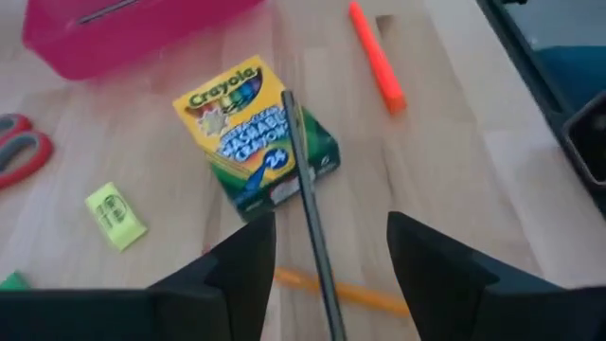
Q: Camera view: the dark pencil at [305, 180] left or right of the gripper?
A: left
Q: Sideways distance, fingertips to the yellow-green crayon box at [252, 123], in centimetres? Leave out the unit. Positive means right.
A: -4.5
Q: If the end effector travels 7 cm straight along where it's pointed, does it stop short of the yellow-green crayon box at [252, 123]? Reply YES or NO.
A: YES
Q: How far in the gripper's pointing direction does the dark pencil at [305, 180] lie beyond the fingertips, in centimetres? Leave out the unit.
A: 6.6
